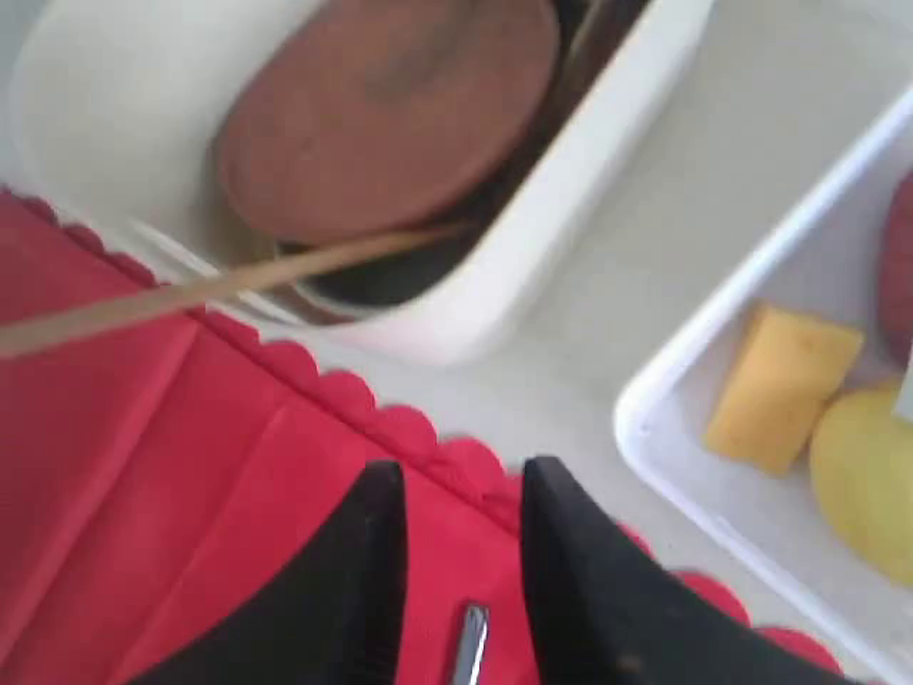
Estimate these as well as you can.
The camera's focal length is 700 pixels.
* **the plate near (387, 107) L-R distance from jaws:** Left 2.5 centimetres.
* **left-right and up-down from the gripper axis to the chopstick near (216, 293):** Left 6.5 centimetres and up 1.2 centimetres.
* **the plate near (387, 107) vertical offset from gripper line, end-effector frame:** Up 5.3 centimetres.
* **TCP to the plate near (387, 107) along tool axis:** 18.6 centimetres.
